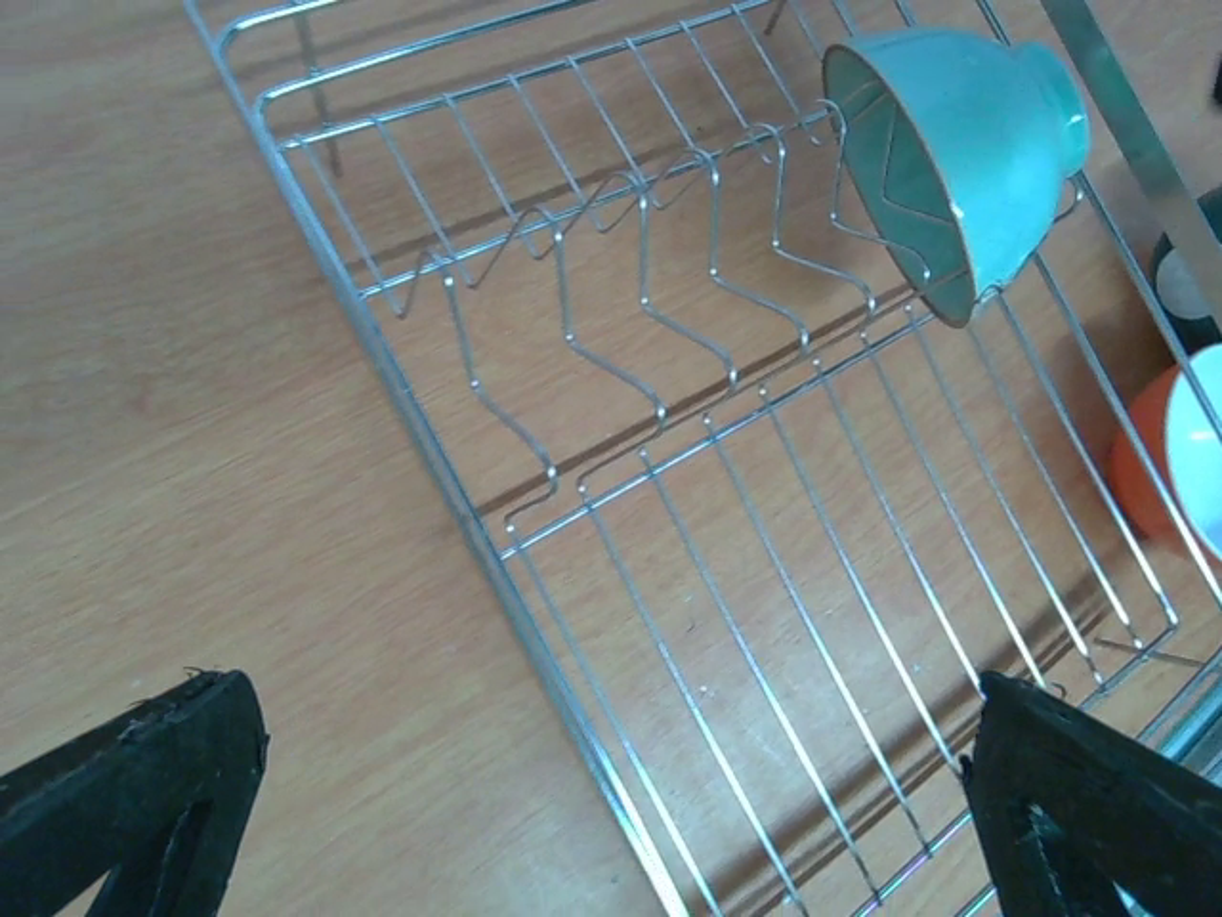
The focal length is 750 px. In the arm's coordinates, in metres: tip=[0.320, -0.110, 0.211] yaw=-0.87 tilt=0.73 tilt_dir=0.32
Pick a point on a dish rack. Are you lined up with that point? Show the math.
Dish rack: at (766, 505)
Where the gripper would land if it went straight down: (445, 648)
Gap right in the image ≈ 0.138 m
Gap up in the image ≈ 0.063 m
Image right, in the arm's axes = (cos(yaw), sin(yaw)) = (cos(-0.87), sin(-0.87)) = (0.645, -0.764)
Image up, in the arm's axes = (-sin(yaw), cos(yaw)) = (0.764, 0.645)
Move = gap right × image right + gap up × image up = 0.138 × (0.645, -0.764) + 0.063 × (0.764, 0.645) = (0.137, -0.065) m
Goal = tip + move = (0.320, -0.110) + (0.137, -0.065) = (0.457, -0.175) m
Distance to move = √(0.137² + (-0.065)²) = 0.152 m
Lined up (within 0.02 m)? 0.152 ≥ 0.02, so no
